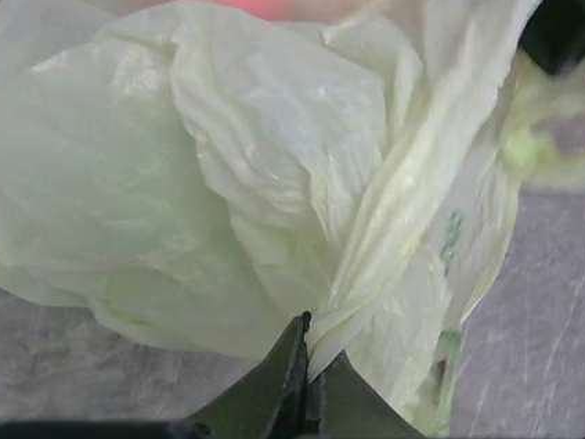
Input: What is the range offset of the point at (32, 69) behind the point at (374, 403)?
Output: 0.151 meters
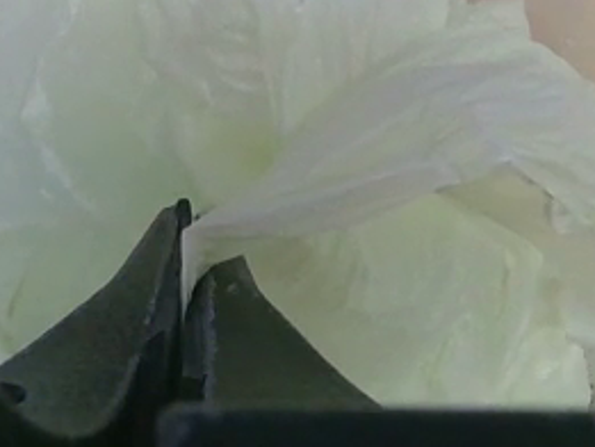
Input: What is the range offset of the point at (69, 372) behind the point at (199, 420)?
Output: 0.048 meters
